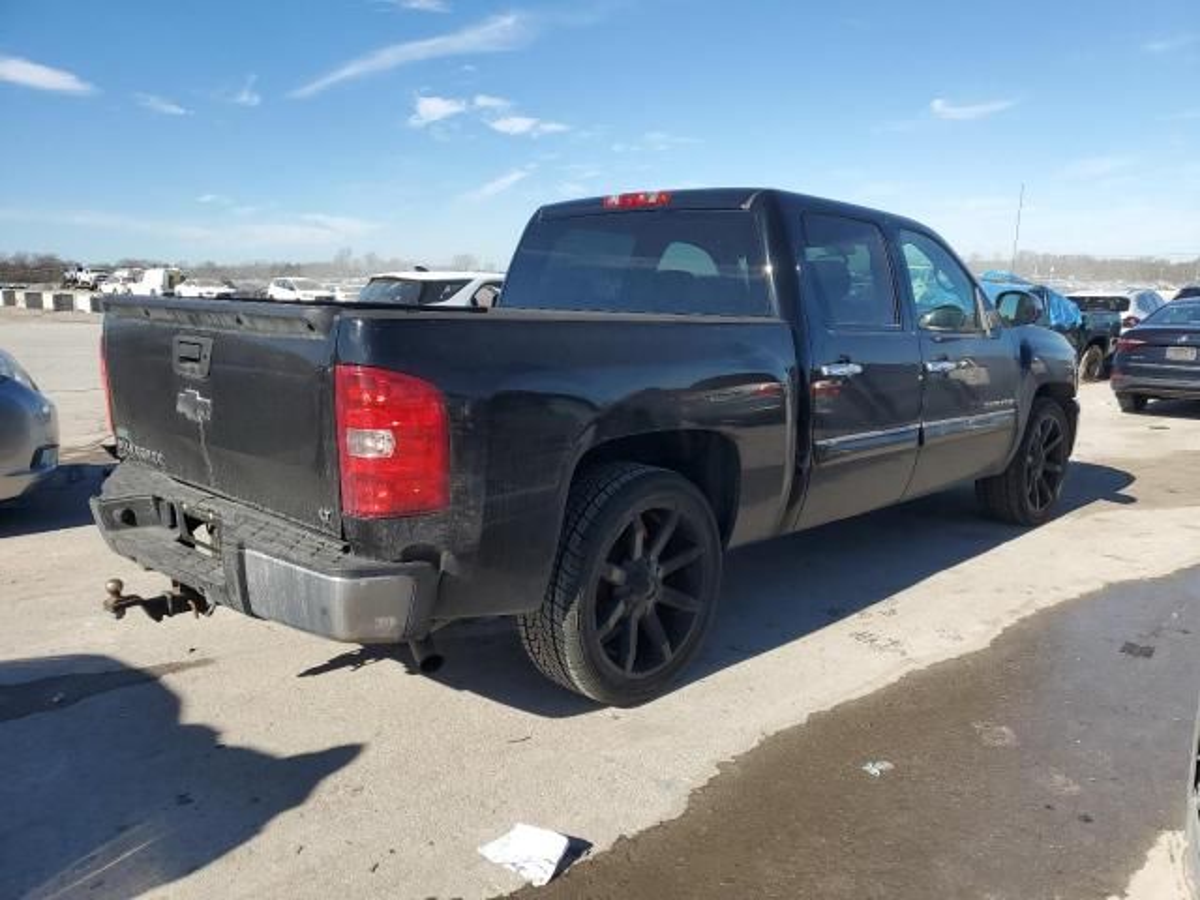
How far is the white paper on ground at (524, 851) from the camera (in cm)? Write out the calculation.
Endpoints: (483, 845), (550, 881)
Real size ≈ 21.1 cm
Size in pixels = √((550 − 483)² + (881 − 845)²) = 76 px
Focal length ≈ 940 px
Distance = focal length × real size ÷ size in pixels = 940 × 21.1 ÷ 76 = 261.0 cm
